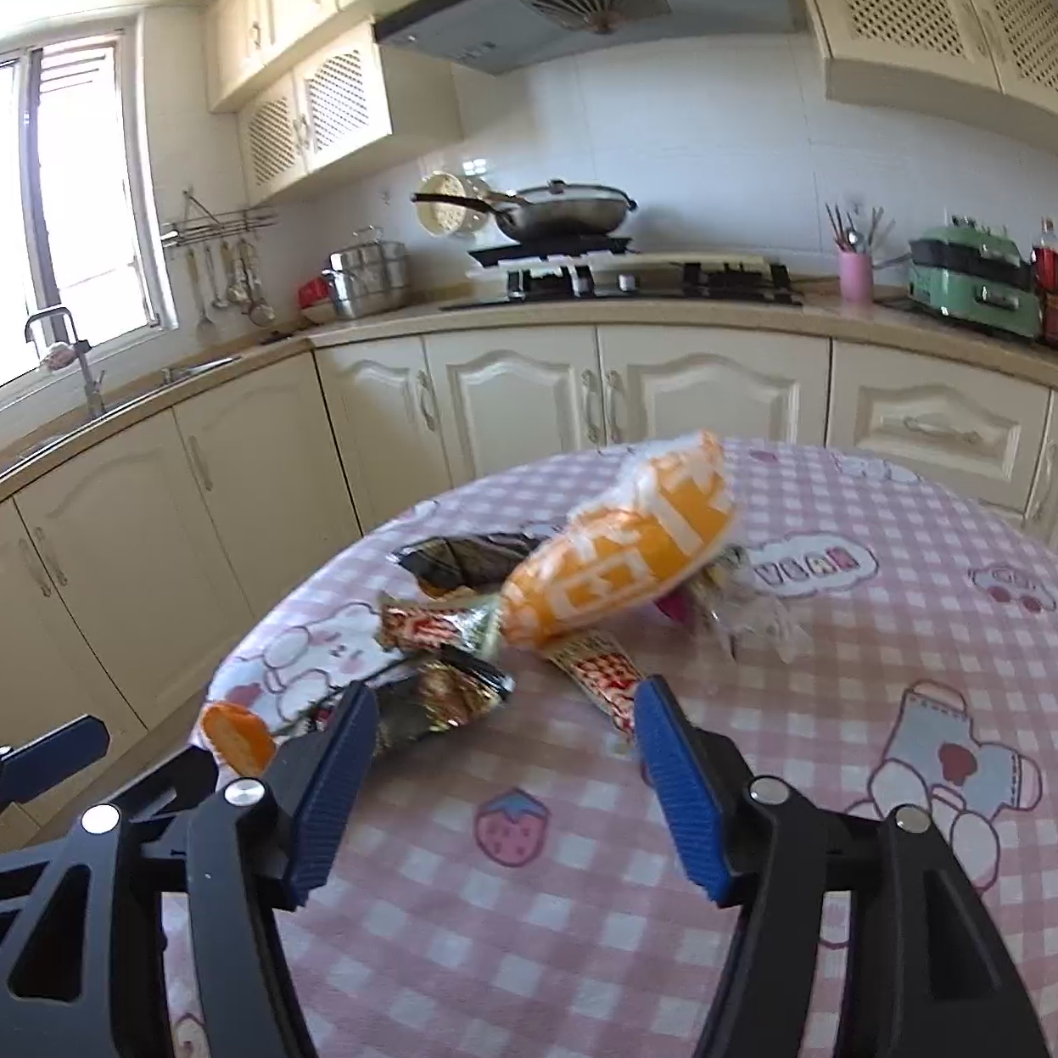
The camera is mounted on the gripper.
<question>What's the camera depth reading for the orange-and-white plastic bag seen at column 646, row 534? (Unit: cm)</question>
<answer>20.5</answer>
